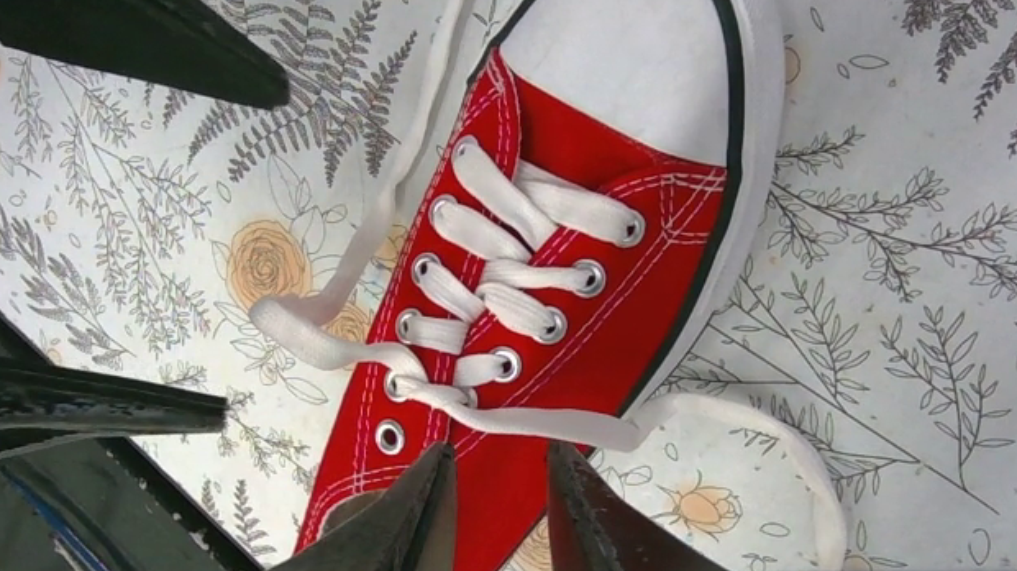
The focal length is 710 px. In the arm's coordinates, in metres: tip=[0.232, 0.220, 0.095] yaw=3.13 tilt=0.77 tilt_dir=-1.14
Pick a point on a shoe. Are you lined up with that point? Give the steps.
Shoe: pixel (571, 261)
Where the gripper would land if lowered straight down: (568, 403)
Error right in the picture ≈ 0.000 m
Error up in the picture ≈ 0.038 m
Picture right, in the arm's axes = (cos(yaw), sin(yaw)) = (cos(3.13), sin(3.13)) = (-1.000, 0.012)
Picture up, in the arm's axes = (-sin(yaw), cos(yaw)) = (-0.012, -1.000)
Move = error right × picture right + error up × picture up = 0.000 × (-1.000, 0.012) + 0.038 × (-0.012, -1.000) = (0.000, -0.038) m
Target = tip + move = (0.232, 0.220) + (0.000, -0.038) = (0.232, 0.182) m
Length of the move = √(0.000² + (-0.038)²) = 0.038 m
Lined up (within 0.02 m)? 0.038 ≥ 0.02, so no
